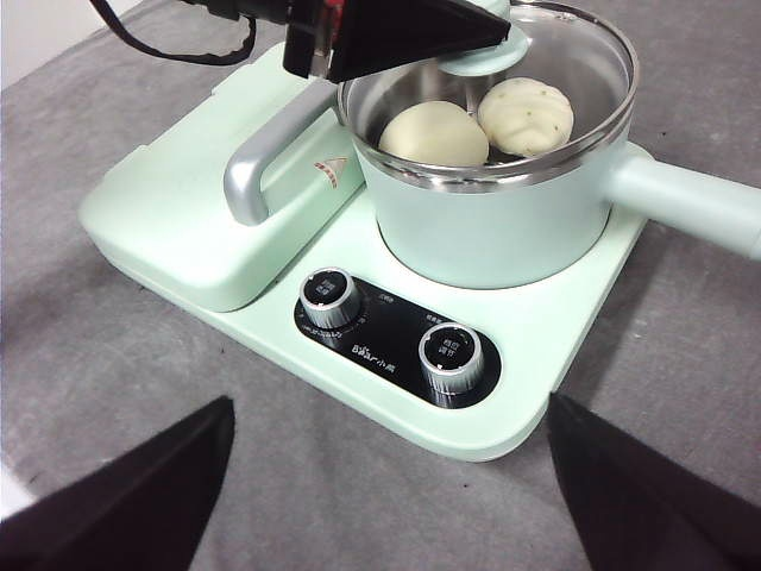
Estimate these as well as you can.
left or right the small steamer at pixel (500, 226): Right.
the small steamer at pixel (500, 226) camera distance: 10.9 inches.
